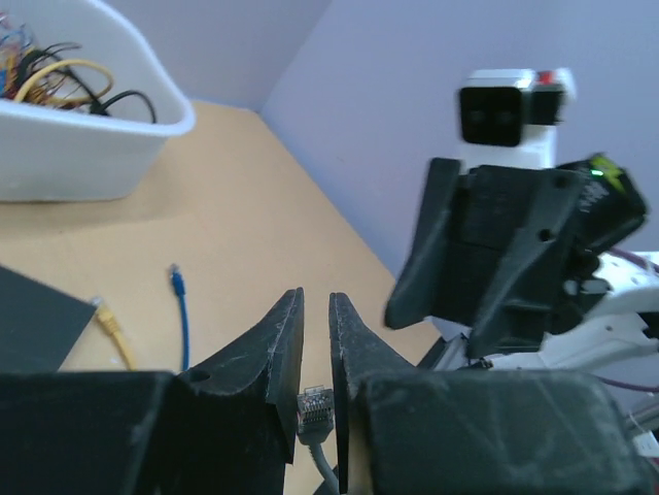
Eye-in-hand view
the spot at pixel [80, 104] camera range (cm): 52.5
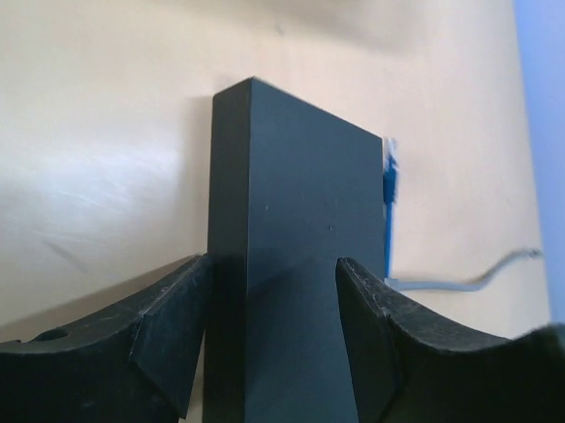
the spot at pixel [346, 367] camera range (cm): 16.9
